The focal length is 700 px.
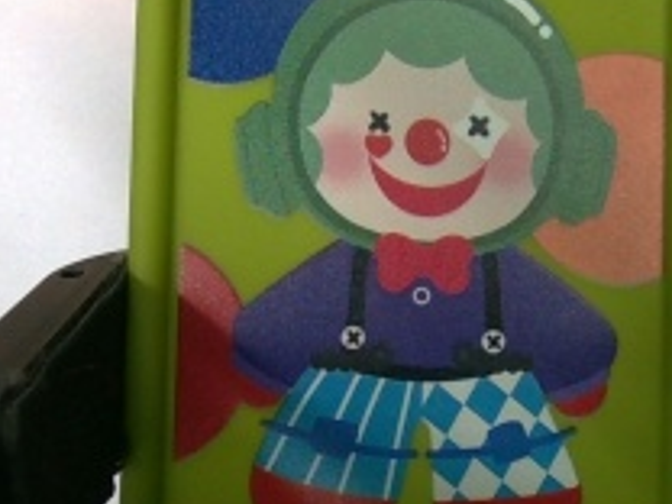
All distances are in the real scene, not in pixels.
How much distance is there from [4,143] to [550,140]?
0.134m

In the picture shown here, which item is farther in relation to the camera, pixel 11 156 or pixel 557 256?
pixel 11 156

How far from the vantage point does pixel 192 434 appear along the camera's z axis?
7.7 cm

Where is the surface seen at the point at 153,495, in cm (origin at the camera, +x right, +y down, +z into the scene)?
(-2.0, 2.6, 7.6)

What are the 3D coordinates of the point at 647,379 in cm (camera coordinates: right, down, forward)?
(3.4, 1.4, 7.6)

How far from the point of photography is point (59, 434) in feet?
0.211

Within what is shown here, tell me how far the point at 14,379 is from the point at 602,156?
0.063m

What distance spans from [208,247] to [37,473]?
29 mm

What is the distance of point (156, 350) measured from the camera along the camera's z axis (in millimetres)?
78

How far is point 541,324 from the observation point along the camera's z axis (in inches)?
2.99

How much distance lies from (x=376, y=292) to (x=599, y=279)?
24mm

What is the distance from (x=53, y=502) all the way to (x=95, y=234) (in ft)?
0.342

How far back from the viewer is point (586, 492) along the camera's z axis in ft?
0.245

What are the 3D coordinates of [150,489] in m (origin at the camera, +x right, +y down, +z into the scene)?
(-0.020, 0.026, 0.076)

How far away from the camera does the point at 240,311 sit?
3.04 inches

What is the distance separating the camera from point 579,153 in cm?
7.7

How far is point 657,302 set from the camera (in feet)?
0.250

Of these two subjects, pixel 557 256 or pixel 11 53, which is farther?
pixel 11 53

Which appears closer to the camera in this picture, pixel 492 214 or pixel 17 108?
pixel 492 214

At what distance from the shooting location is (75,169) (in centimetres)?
16.2

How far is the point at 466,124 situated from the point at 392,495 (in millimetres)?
41
